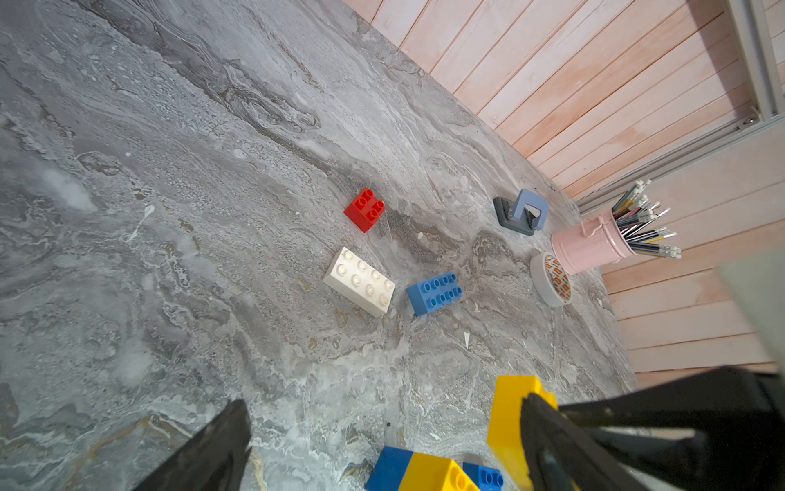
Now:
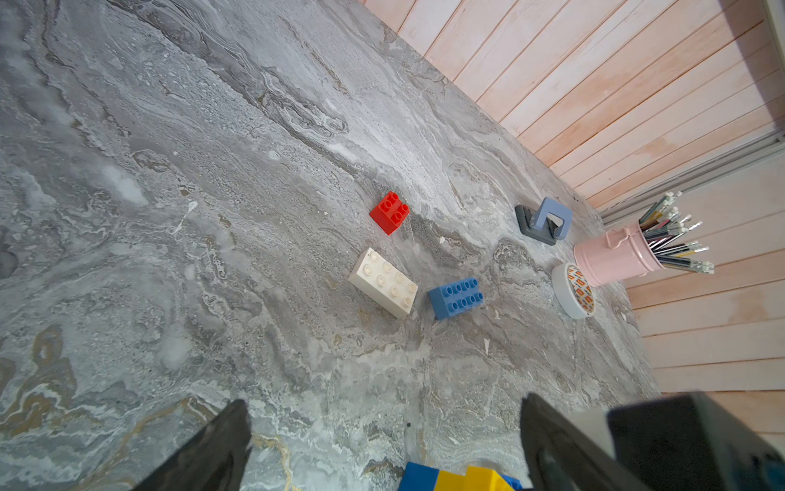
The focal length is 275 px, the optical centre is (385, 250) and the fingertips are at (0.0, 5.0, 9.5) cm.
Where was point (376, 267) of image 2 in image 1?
[351, 266]
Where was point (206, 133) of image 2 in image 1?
[162, 132]
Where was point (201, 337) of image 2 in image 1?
[162, 351]
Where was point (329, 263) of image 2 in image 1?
[302, 264]
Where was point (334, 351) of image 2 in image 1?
[309, 355]
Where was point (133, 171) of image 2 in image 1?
[79, 175]
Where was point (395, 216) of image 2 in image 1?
[371, 213]
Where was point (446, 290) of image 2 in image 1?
[424, 286]
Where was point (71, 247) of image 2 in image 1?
[7, 262]
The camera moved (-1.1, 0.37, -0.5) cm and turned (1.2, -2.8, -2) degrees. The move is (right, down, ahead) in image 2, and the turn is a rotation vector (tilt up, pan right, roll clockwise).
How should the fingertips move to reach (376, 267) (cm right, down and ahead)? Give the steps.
Match in image 1: (351, 266)
Lens distortion: small
Without the rotation = (351, 266) rotated by (-1.2, 2.8, 2) degrees = (364, 271)
Parallax in x = 364 - 376 = -12 px
Pixels from centre = 364 - 385 = -21 px
Depth = (focal length · move right - pixels from centre · move ahead) / parallax = (275 · (-1.1) - (-21) · (-0.5)) / (-12) = (-302.5 - 10.5) / (-12) = -313 / (-12) = 26.1 cm
Right of the camera ≈ -0.8 cm
Down from the camera ≈ 1.4 cm
Offset = (right, down, depth) - fingertips = (-0.8, 1.4, 26.1) - (0.0, 5.0, 9.5) = (-0.8, -3.6, 16.6) cm
Would closing now pinch that exact spot? no
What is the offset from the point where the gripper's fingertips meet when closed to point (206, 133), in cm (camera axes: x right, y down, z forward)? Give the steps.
Match in image 1: (162, 132)
Lens distortion: small
Without the rotation = (162, 132) rotated by (-1.2, 2.8, 2) degrees = (189, 136)
Parallax in x = 189 - 206 = -17 px
Pixels from centre = 189 - 385 = -196 px
Depth = (focal length · move right - pixels from centre · move ahead) / parallax = (275 · (-1.1) - (-196) · (-0.5)) / (-17) = (-302.5 - 98) / (-17) = -400.5 / (-17) = 23.6 cm
Right of the camera ≈ -15.4 cm
Down from the camera ≈ -9.4 cm
Offset = (right, down, depth) - fingertips = (-15.4, -9.4, 23.6) - (0.0, 5.0, 9.5) = (-15.4, -14.4, 14.1) cm
Would closing now pinch that exact spot? no
